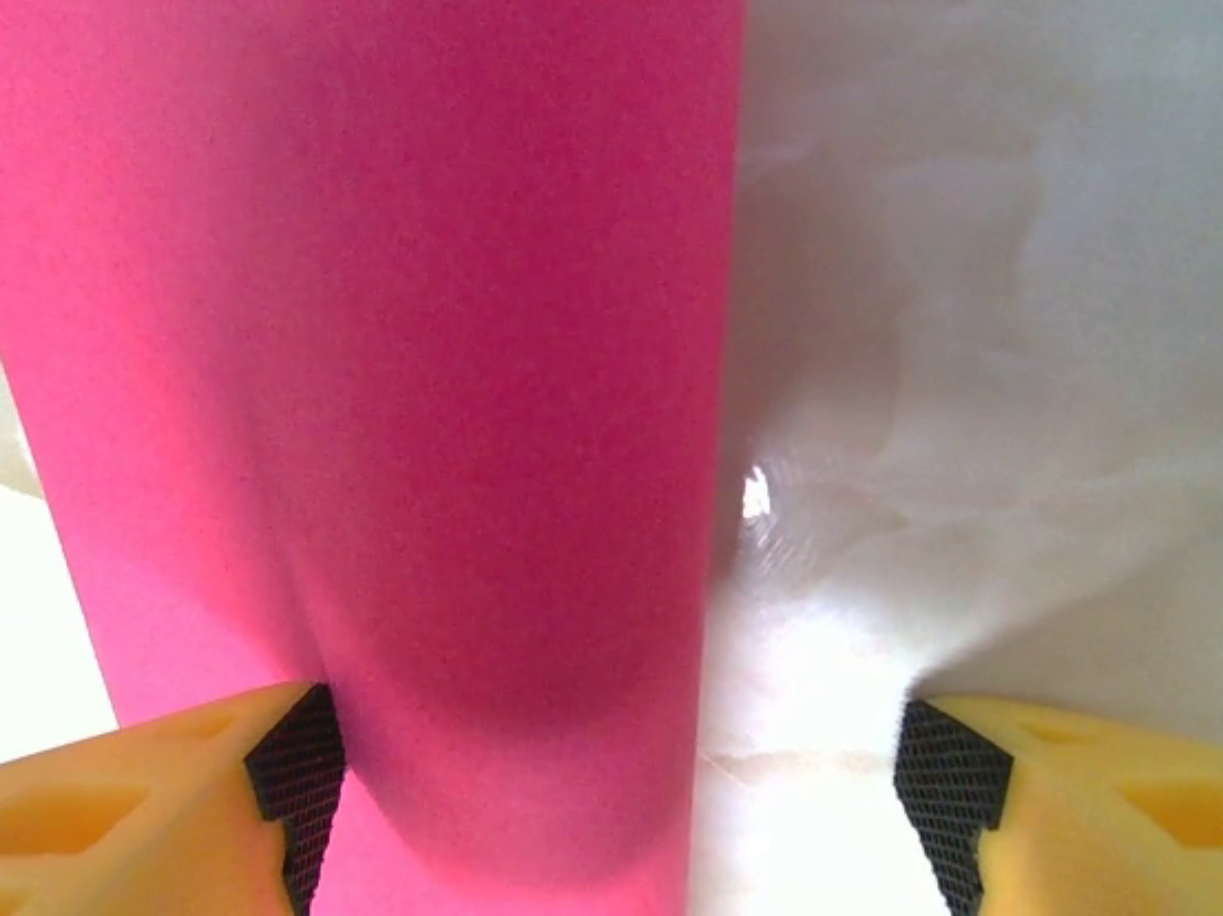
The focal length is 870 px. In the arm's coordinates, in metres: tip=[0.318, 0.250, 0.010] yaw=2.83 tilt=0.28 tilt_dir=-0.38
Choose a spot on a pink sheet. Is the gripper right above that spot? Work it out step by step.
Pink sheet: pixel (335, 153)
Going straight down, the gripper lands at: (636, 717)
Gap right in the image ≈ -0.026 m
Gap up in the image ≈ 0.059 m
Image right, in the arm's axes = (cos(yaw), sin(yaw)) = (cos(2.83), sin(2.83)) = (-0.952, 0.307)
Image up, in the arm's axes = (-sin(yaw), cos(yaw)) = (-0.307, -0.952)
Move = gap right × image right + gap up × image up = -0.026 × (-0.952, 0.307) + 0.059 × (-0.307, -0.952) = (0.007, -0.064) m
New position = tip + move = (0.318, 0.250) + (0.007, -0.064) = (0.325, 0.186) m
Distance to move = √(0.007² + (-0.064)²) = 0.064 m
Lined up (within 0.02 m)? 0.064 ≥ 0.02, so no
